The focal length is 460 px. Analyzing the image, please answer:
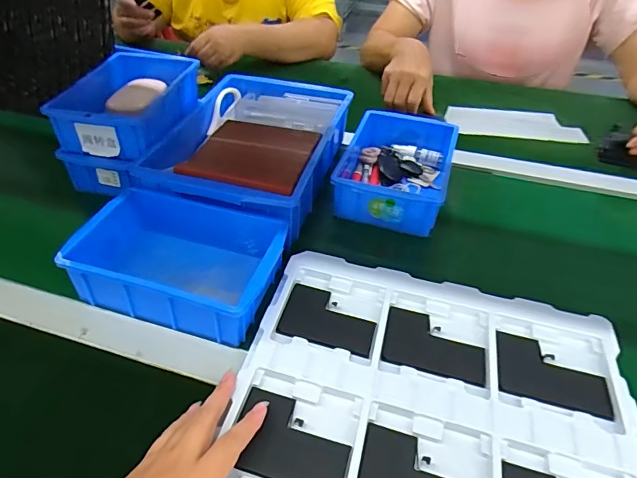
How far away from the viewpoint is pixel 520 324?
0.463 metres

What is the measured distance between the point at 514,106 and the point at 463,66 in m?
0.230

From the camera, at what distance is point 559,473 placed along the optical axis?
357mm

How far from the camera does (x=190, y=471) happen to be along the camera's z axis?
1.013 feet

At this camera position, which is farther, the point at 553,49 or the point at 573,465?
the point at 553,49

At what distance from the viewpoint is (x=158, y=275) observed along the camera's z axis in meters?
0.513

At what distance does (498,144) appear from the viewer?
818 mm

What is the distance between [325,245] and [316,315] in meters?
0.179

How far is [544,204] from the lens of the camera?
0.776 m

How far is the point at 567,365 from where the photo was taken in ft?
1.427

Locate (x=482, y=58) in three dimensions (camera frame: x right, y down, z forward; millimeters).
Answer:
(371, -412, 1066)

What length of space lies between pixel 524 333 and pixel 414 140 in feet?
1.150

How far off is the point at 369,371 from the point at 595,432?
7.03 inches

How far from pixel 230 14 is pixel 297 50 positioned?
10.16 inches

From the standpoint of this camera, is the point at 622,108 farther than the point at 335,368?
Yes

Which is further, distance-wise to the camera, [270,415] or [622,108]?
[622,108]

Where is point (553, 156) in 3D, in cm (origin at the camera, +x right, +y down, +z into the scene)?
(38.7, -13.7, 78.6)

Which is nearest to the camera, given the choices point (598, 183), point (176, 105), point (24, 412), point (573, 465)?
point (573, 465)

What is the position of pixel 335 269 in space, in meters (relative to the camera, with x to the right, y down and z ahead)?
(0.018, 0.033, 0.505)

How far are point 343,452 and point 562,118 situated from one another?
75.3 cm

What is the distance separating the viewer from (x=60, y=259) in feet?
1.392

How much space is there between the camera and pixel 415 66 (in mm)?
787

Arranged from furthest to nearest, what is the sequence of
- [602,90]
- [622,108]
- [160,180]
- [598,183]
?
[602,90] > [622,108] > [598,183] > [160,180]
